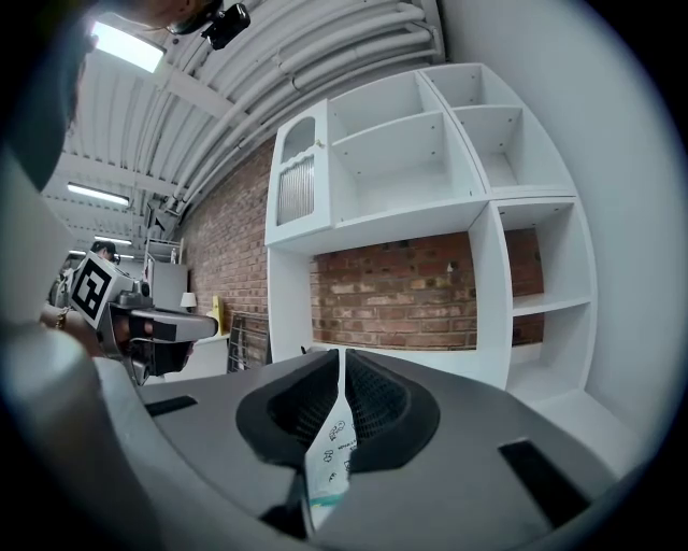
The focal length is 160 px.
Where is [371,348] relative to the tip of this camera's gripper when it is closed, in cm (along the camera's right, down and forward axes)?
(13.5, 29.4, 58.5)

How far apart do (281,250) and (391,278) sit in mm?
477

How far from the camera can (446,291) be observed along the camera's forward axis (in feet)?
1.884

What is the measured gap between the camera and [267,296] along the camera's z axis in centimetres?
102.4

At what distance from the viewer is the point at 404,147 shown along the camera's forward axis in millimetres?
493

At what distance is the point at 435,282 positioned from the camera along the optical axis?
596mm

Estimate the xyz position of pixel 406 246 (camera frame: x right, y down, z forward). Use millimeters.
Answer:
(268, -105, 655)

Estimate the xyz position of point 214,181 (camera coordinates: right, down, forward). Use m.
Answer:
(-1.773, -1.245, 1.715)

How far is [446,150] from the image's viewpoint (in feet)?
1.385

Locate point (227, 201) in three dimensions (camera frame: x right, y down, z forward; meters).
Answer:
(-1.248, -0.754, 1.453)

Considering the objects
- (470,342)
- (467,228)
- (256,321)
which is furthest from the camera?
(256,321)

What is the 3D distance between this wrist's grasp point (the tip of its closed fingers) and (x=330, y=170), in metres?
0.526

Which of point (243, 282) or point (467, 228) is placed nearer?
point (467, 228)

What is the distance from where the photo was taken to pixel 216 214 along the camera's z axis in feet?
5.129

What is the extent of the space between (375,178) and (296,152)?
356mm

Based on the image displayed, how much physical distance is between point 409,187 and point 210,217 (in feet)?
7.377

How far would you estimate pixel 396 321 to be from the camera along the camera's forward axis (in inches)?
25.77

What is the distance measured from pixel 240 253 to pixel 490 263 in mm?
1522

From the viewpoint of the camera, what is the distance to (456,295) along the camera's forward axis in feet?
1.825

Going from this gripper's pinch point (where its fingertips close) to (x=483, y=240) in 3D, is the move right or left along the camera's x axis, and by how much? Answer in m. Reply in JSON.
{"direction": "right", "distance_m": 0.386}

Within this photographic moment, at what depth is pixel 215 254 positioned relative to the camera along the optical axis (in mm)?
1462

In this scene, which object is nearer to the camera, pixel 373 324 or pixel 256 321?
pixel 373 324

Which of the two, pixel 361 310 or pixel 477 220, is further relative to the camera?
pixel 361 310

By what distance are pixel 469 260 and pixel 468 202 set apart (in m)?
0.331

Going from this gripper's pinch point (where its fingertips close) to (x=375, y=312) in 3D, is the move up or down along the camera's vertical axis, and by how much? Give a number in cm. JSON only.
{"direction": "down", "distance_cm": 12.7}

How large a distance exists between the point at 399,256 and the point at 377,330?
338 millimetres

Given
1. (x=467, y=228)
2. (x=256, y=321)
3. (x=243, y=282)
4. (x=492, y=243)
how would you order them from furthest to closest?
(x=243, y=282)
(x=256, y=321)
(x=467, y=228)
(x=492, y=243)
